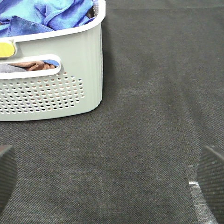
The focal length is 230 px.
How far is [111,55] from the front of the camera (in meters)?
0.554

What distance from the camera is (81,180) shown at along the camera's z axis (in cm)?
36.8

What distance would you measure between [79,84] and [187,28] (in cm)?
39.5

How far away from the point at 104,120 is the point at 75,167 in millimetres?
105

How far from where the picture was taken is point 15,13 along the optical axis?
501 millimetres

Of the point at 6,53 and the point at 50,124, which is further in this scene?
the point at 50,124

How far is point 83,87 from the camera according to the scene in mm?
382

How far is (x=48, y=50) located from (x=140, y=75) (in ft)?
0.831

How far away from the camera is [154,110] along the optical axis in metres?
0.449

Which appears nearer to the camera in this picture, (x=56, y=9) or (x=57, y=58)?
(x=57, y=58)

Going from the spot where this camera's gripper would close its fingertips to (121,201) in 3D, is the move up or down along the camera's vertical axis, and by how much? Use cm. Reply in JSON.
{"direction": "down", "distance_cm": 10.5}

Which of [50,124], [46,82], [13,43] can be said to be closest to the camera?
[13,43]

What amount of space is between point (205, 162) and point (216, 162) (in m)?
0.011

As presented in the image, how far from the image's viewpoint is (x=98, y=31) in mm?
317

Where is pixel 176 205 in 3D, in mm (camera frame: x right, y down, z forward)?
(93, 134, 343)

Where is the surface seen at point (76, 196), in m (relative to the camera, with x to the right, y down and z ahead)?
(-0.053, 0.127, 0.353)

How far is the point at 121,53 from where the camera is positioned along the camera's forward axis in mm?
557

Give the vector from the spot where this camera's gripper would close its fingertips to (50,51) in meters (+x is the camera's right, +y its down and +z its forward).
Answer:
(-0.081, -0.107, 0.182)

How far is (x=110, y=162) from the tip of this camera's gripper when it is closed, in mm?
269

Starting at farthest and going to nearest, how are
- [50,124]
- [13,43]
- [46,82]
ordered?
[50,124] → [46,82] → [13,43]

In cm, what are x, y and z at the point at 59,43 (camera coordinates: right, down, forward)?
(-6.8, -9.0, 29.6)

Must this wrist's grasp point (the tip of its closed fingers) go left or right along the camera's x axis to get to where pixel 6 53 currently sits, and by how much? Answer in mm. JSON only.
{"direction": "left", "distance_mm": 131}

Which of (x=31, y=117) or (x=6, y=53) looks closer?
(x=6, y=53)

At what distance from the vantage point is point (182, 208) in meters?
0.340

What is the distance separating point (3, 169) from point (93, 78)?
286mm

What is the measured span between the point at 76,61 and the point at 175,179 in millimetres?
235

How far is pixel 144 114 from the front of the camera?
44.4cm
